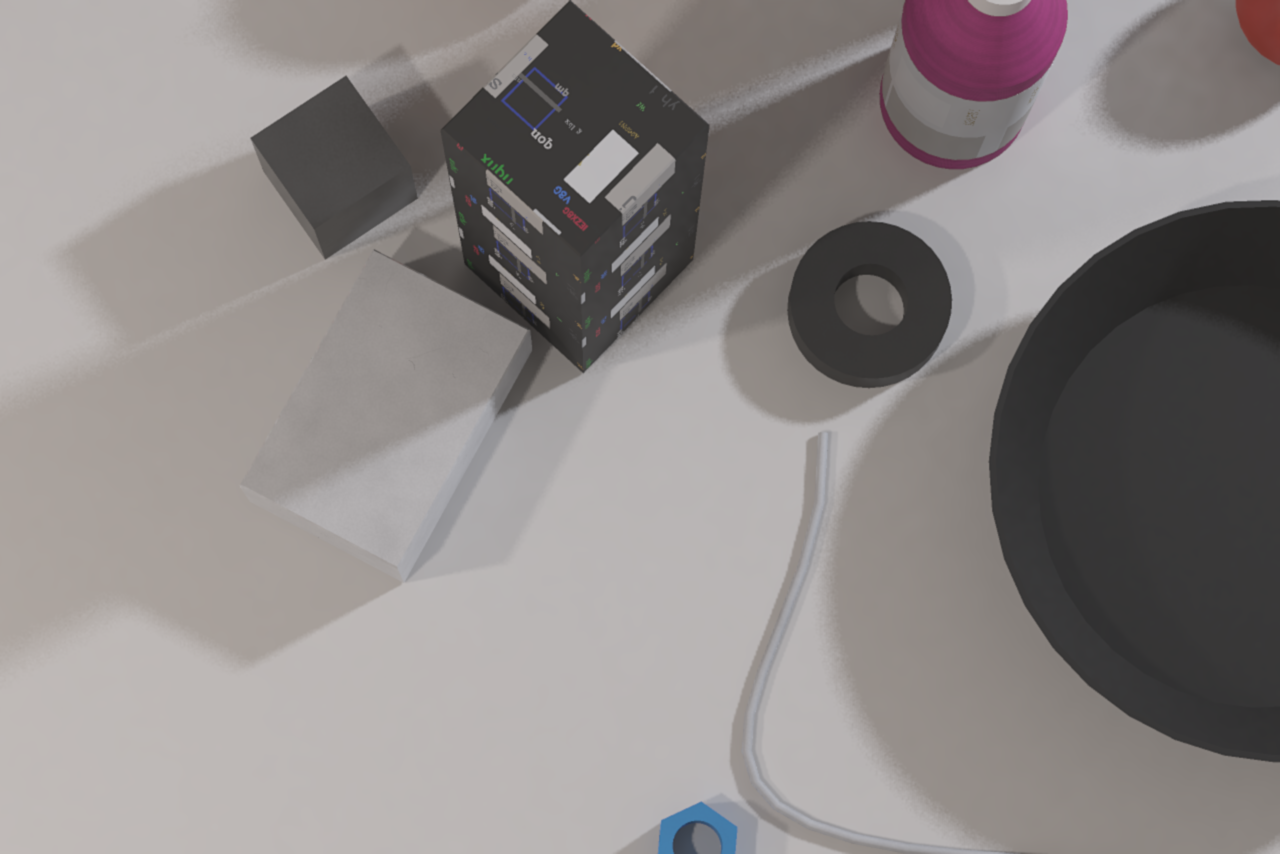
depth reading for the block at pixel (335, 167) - 1.2 metres
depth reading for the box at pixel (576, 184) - 1.1 metres
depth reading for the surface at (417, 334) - 1.2 metres
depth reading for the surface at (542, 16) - 1.3 metres
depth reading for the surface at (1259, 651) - 1.2 metres
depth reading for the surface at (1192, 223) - 1.2 metres
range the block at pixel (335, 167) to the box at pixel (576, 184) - 0.2 metres
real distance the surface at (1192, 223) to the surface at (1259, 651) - 0.2 metres
